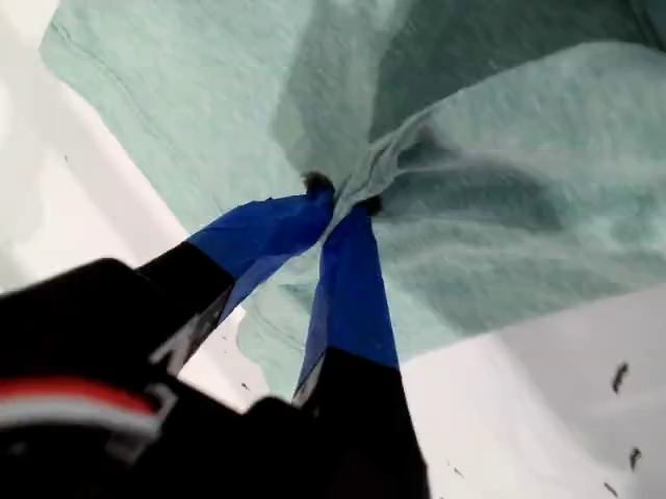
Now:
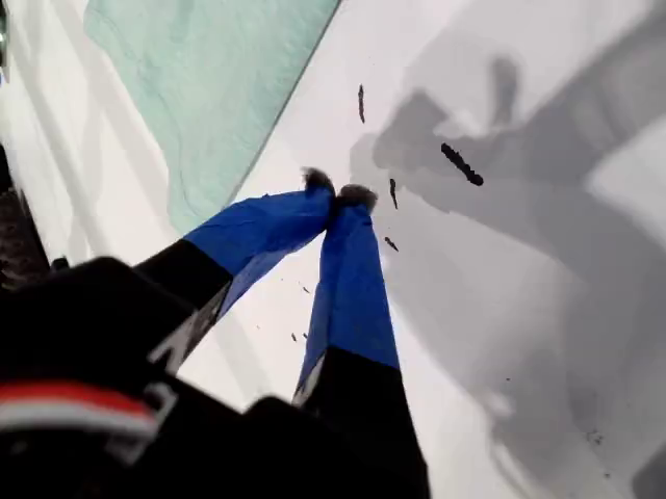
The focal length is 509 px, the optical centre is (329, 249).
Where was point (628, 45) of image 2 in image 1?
out of view
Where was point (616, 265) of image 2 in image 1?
out of view
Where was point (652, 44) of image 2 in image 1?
out of view
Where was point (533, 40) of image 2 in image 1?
out of view
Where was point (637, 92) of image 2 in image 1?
out of view
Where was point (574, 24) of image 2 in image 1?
out of view
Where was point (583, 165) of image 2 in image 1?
out of view
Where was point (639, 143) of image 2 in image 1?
out of view
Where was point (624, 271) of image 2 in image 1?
out of view
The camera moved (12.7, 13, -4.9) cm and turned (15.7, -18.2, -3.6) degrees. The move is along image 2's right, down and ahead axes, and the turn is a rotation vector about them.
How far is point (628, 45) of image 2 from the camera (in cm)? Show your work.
Match in image 1: out of view, so can't triangulate
Depth by eye ≈ 10.5 cm
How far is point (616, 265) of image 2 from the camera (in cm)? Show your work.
Match in image 1: out of view, so can't triangulate
Depth by eye ≈ 12.1 cm
